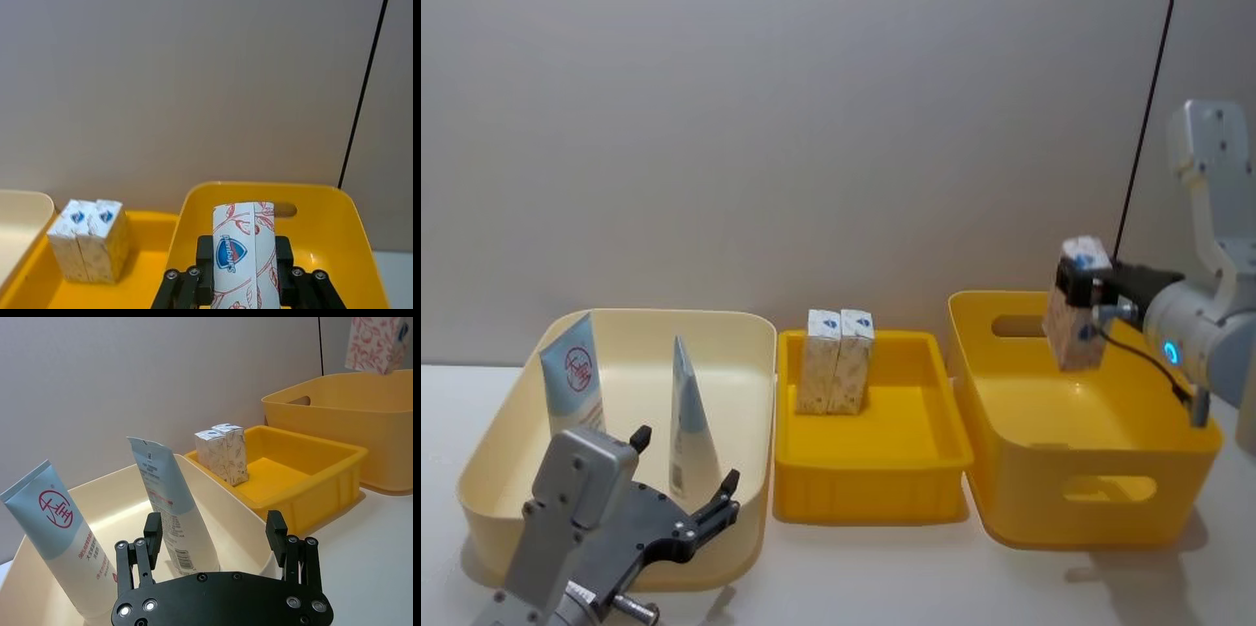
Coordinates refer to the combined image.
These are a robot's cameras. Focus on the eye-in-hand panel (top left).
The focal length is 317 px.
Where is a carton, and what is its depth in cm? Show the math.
Pixel: (243, 264)
Edges: (214, 259), (277, 257)
Span in pixels = √((277 - 214)² + (259 - 257)²) = 63 px
Physical span ≈ 3.1 cm
Depth = focal length × physical span / span in pixels = 317 × 3.1 / 63 = 15.6 cm
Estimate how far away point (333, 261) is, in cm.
42.6
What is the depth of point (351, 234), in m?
0.374
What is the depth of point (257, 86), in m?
0.327
